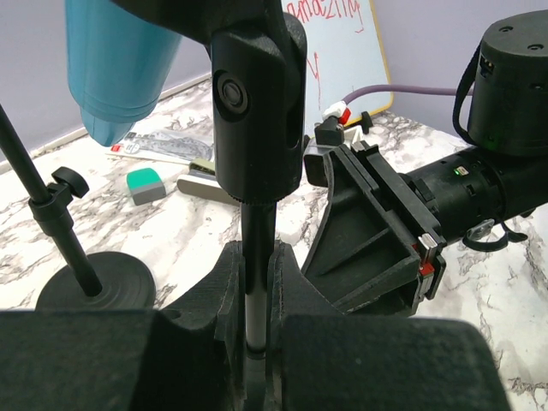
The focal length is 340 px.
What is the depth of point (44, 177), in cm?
47.6
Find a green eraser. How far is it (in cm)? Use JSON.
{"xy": [145, 184], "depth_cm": 45.2}
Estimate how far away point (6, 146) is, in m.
0.21
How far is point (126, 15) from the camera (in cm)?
7.6
